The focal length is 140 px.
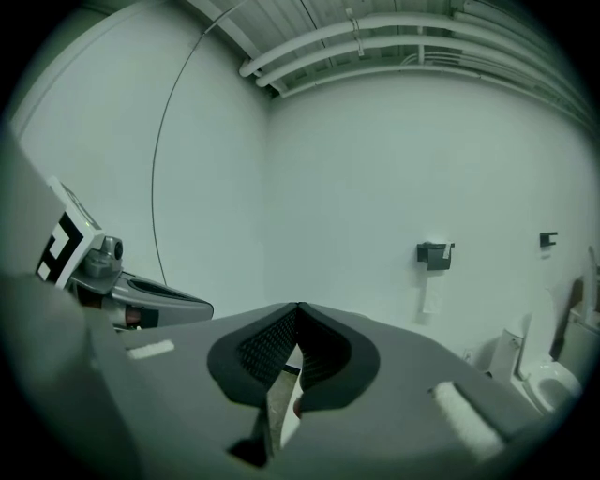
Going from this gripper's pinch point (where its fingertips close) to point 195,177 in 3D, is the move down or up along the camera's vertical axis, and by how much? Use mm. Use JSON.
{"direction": "up", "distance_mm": 380}

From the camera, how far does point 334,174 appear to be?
0.894m

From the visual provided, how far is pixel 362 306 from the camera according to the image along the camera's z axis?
774mm

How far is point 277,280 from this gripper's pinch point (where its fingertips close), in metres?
1.016

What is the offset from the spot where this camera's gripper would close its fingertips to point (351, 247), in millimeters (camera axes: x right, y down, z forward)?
(316, 15, 723)

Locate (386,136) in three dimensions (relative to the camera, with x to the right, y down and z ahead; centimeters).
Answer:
(57.1, -66.4, 73.4)

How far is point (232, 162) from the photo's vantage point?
86.4cm

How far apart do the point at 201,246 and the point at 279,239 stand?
0.549m

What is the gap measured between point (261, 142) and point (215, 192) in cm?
71.6

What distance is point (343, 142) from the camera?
86.9 cm

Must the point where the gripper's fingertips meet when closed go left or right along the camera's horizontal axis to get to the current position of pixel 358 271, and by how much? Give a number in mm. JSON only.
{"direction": "right", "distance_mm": 357}

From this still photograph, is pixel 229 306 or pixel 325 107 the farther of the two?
pixel 325 107

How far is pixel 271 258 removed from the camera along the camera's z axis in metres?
1.099

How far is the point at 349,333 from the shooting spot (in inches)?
2.54

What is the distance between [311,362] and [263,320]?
0.049 meters

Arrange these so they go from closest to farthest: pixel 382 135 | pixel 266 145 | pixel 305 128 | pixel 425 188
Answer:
1. pixel 425 188
2. pixel 382 135
3. pixel 305 128
4. pixel 266 145

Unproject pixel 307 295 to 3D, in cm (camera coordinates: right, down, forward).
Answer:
(4.8, 41.2, 94.6)

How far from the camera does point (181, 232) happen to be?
0.585 metres

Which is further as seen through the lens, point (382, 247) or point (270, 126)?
point (270, 126)

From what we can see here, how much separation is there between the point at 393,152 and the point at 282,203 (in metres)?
0.849

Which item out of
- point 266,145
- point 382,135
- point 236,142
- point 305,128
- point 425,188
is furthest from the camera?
point 266,145

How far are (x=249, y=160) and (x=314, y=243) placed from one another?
0.820 metres

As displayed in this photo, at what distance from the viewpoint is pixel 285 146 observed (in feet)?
3.589

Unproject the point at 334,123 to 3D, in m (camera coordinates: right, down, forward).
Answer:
(0.261, -0.871, 0.900)

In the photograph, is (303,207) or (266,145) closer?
(303,207)

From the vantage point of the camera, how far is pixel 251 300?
0.970 meters

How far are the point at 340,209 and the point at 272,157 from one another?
782mm
